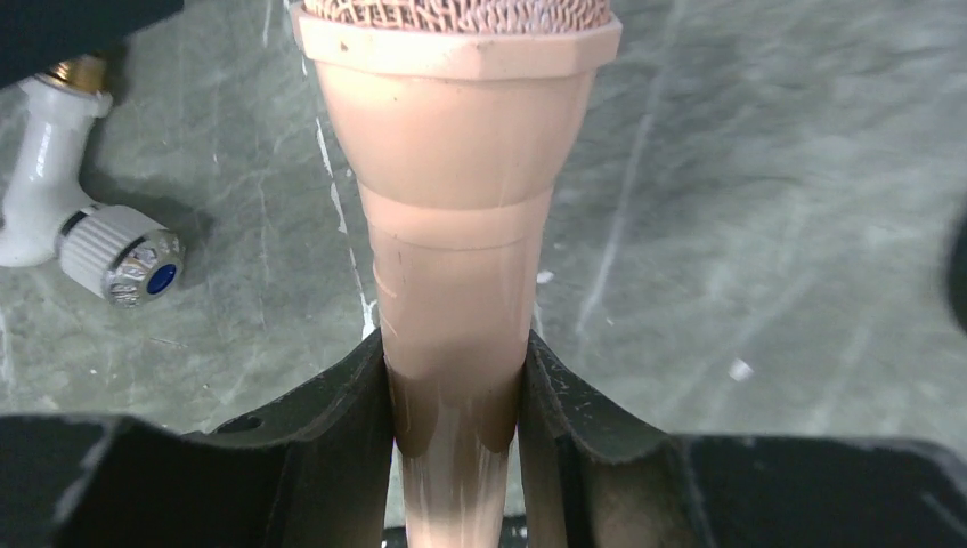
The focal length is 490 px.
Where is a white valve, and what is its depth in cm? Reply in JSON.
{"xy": [68, 194], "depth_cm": 20.4}
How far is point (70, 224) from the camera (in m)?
0.20
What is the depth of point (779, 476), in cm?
3.2
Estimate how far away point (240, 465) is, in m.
0.04
